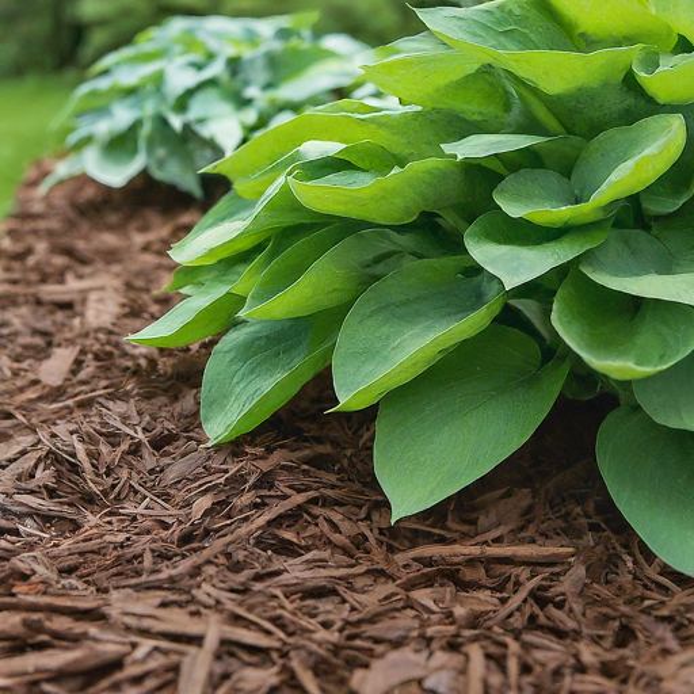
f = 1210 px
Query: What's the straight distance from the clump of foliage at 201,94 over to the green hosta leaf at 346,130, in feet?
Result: 2.7ft
